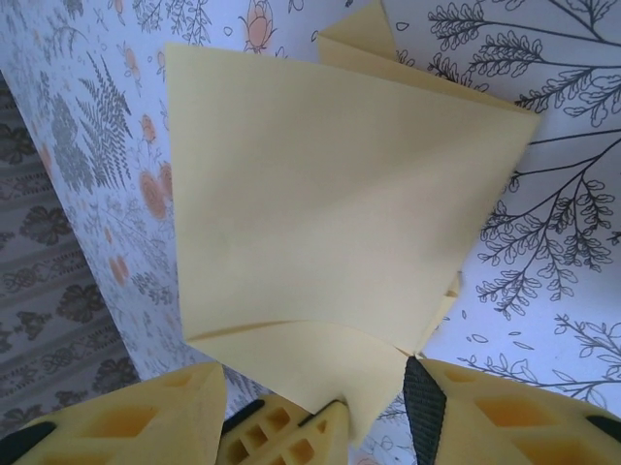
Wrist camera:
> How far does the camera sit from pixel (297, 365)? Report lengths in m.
0.161 metres
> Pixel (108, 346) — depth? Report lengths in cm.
65.5 centimetres
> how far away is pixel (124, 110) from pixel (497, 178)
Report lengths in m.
0.267 metres
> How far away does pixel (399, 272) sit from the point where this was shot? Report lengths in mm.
132 millimetres
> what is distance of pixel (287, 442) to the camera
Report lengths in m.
0.172 metres
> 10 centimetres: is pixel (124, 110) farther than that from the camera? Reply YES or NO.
YES
